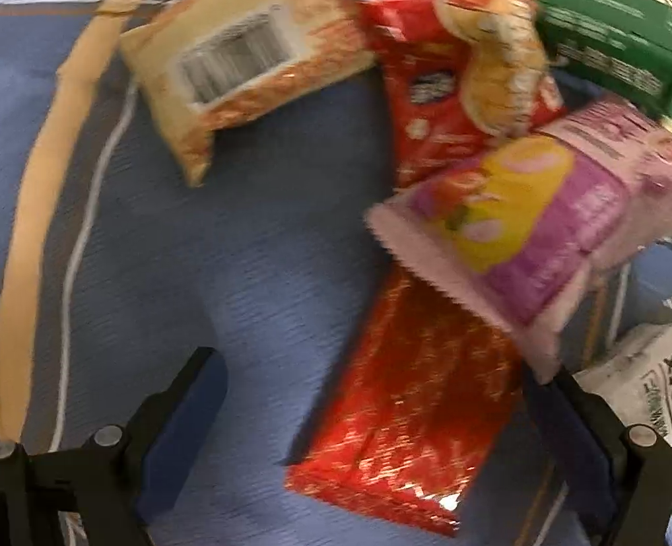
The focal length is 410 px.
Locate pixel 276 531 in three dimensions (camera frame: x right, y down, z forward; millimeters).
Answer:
(-20, 81, 108)

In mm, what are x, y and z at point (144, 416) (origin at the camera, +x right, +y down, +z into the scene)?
(-42, 31, 77)

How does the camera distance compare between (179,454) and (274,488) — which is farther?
(274,488)

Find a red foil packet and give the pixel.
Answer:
[414, 403]

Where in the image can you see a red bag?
[453, 34]

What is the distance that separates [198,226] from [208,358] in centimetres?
3.8

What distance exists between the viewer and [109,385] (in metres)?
0.110

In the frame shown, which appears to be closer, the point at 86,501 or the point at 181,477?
the point at 86,501

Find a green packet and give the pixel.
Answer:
(625, 47)

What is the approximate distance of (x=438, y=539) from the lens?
0.106 meters

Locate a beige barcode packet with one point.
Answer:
(249, 47)

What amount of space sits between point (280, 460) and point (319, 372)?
3.0 cm

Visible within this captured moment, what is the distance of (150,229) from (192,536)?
0.100 m

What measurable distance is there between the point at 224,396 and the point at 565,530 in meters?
0.124

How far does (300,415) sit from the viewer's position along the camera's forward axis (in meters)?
0.109

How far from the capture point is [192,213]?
0.111 metres

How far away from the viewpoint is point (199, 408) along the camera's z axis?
0.091m

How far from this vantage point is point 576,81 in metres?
0.109

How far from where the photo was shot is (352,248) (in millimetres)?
110

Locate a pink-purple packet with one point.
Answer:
(546, 218)

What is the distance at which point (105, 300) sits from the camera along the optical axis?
111 millimetres

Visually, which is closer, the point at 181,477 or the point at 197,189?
the point at 181,477
